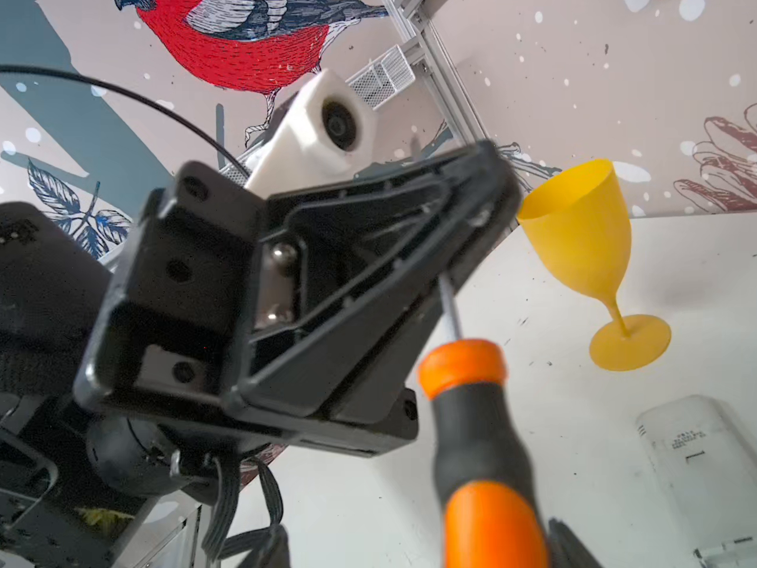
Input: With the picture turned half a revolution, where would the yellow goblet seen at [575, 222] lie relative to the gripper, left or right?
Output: Left.
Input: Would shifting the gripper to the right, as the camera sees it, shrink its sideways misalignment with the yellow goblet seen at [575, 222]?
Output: Yes.
